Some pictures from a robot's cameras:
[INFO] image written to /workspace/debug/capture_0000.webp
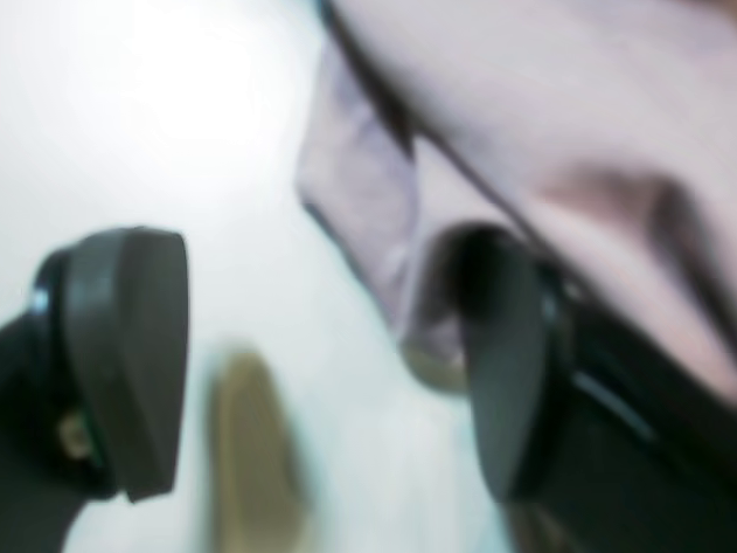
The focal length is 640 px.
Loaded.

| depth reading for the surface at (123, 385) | 8 centimetres |
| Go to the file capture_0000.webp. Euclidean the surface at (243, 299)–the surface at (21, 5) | 8 centimetres |
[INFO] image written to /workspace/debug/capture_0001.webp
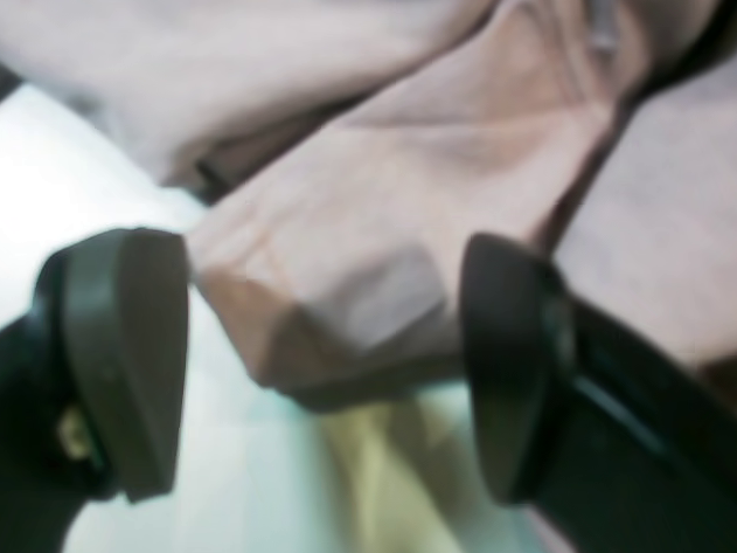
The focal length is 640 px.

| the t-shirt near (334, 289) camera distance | 13 centimetres |
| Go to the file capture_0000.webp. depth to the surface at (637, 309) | 11 centimetres |
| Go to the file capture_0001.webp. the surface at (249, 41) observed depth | 15 centimetres |
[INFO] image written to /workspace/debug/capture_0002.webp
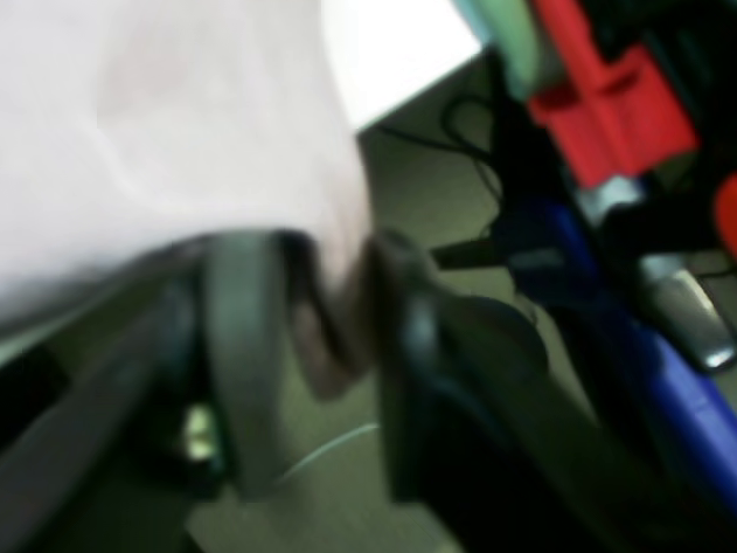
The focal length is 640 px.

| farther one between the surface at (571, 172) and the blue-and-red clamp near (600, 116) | the surface at (571, 172) |
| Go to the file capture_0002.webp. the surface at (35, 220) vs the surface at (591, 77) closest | the surface at (35, 220) |
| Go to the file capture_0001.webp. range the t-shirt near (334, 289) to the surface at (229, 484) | 5 centimetres |
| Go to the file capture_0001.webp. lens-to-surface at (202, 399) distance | 14 centimetres |
